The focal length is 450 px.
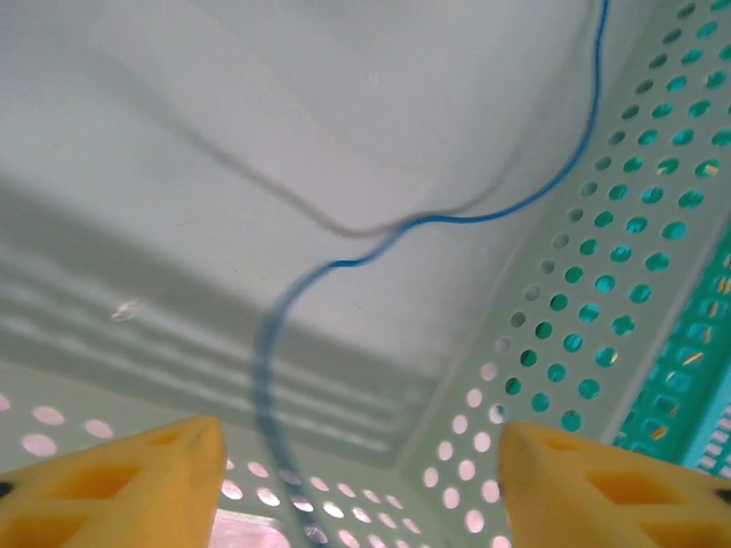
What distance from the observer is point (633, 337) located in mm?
175

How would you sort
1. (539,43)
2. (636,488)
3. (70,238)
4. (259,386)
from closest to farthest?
1. (636,488)
2. (70,238)
3. (259,386)
4. (539,43)

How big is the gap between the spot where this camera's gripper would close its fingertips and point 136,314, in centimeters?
10.7

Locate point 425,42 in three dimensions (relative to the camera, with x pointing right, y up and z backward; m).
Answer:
(0.028, 0.099, -0.187)

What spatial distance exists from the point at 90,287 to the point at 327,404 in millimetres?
110

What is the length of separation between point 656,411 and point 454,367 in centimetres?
9.4

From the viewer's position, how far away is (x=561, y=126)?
9.09 inches

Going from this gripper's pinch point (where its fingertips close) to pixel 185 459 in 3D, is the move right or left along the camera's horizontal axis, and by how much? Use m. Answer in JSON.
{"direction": "left", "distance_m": 0.030}

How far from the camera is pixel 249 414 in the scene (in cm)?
19.2

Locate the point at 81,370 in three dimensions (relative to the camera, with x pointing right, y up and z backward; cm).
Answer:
(-9.8, -3.3, -15.8)

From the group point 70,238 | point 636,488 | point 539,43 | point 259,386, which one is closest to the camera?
point 636,488

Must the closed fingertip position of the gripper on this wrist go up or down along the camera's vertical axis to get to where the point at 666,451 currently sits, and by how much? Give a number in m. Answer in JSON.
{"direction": "down", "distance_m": 0.027}

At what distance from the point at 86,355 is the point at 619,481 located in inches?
6.41

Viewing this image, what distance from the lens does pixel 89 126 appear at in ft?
0.465

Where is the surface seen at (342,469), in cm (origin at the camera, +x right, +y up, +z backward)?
(-0.8, -9.2, -21.4)

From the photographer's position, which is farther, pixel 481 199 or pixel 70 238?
pixel 481 199

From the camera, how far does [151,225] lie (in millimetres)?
157

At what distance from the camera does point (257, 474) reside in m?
0.179

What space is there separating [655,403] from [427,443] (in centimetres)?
10.6

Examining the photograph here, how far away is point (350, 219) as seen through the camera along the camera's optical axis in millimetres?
191

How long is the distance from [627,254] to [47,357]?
0.757ft

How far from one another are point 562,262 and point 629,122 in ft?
0.253

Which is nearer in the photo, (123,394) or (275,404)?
(123,394)

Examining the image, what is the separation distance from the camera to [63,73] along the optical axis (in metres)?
0.135

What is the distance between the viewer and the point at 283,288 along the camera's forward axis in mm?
185

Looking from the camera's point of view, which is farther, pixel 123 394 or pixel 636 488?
pixel 123 394

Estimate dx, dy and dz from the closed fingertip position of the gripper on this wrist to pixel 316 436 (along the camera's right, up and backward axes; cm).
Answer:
(-2.0, -4.0, -11.6)
